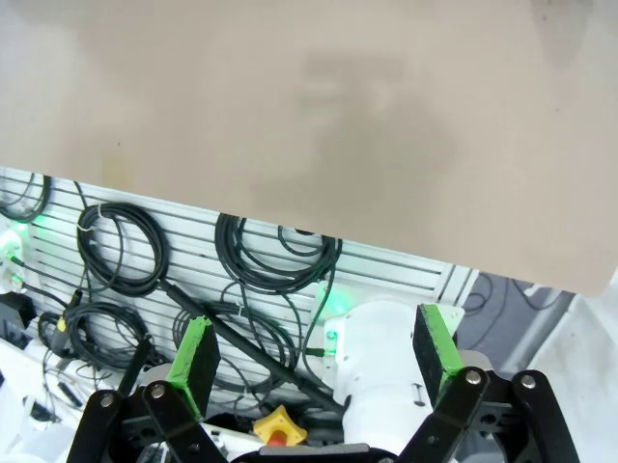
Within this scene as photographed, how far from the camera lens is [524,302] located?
4.562ft

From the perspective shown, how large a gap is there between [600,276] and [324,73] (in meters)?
0.39

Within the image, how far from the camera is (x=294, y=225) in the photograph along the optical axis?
33.5 cm

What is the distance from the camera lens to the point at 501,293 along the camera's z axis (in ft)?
4.53

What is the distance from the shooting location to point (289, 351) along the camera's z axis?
59.7cm

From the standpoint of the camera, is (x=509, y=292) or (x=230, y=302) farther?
(x=509, y=292)

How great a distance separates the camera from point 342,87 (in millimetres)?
274

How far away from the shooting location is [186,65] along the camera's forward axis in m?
0.27

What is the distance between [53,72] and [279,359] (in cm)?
56.6

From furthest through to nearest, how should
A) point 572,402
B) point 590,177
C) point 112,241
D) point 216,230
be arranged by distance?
point 572,402 > point 112,241 > point 216,230 > point 590,177

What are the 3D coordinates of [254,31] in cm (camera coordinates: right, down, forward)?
(-4.7, -17.6, 25.7)

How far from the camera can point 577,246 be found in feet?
1.02

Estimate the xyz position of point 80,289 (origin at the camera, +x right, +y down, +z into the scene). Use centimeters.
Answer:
(-44.7, 9.6, 57.5)

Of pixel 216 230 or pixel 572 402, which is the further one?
pixel 572 402

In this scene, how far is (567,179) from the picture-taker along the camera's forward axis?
282 millimetres

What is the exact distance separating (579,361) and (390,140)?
5.047ft

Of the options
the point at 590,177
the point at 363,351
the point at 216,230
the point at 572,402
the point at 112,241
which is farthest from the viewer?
the point at 572,402

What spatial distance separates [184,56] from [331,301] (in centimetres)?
40.2

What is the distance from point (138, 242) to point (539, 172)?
56.7 cm

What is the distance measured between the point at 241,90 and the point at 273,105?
0.03 metres

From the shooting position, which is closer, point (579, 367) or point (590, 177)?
point (590, 177)

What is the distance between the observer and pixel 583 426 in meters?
1.00

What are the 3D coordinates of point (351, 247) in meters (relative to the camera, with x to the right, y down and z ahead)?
(0.059, 0.010, 0.501)
